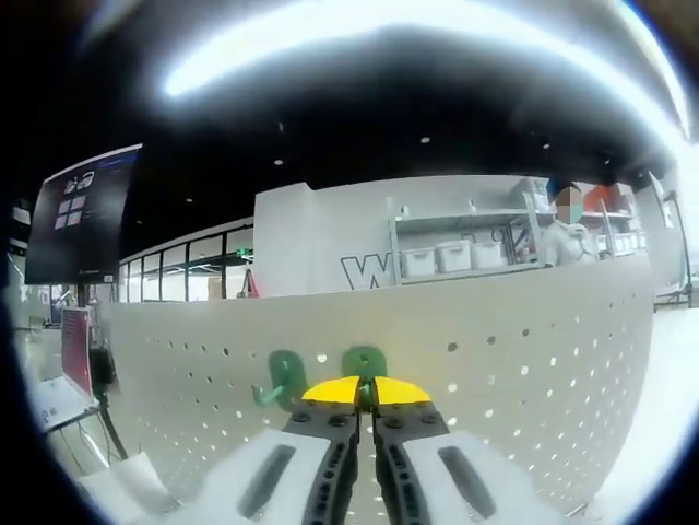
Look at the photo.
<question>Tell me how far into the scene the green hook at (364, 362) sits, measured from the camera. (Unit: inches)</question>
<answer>4.9</answer>
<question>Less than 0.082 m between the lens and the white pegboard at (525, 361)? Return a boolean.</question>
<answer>false</answer>
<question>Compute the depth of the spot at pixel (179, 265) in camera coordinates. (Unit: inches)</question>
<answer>149.4</answer>
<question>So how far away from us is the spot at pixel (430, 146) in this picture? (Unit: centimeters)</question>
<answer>231.5</answer>
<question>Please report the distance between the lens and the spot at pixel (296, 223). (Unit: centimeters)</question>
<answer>272.0</answer>
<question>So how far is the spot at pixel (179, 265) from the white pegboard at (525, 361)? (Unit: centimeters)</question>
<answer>546.3</answer>
